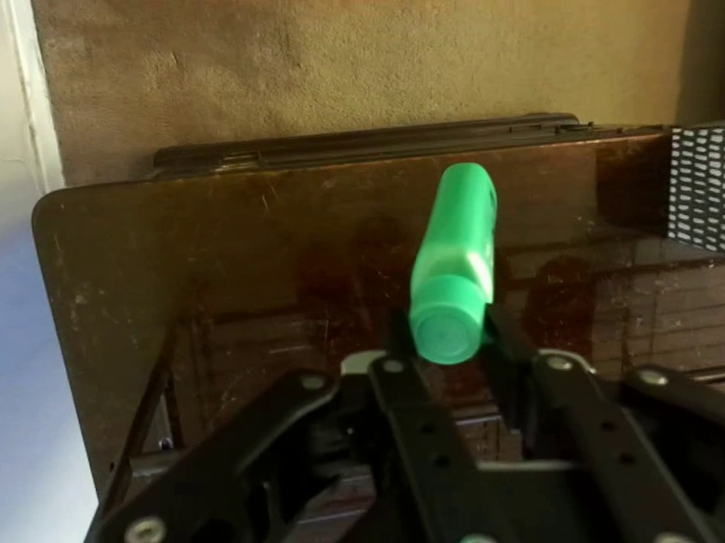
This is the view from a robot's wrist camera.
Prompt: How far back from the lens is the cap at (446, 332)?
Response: 6.4 inches

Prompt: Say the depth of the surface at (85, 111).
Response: 46.8 inches

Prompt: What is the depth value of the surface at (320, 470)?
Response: 4.7 inches

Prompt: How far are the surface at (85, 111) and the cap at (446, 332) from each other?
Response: 49.5 inches

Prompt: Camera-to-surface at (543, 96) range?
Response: 52.5 inches

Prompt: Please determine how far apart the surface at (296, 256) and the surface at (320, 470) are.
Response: 16.0 inches

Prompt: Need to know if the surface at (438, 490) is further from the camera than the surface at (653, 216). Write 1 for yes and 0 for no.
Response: 0

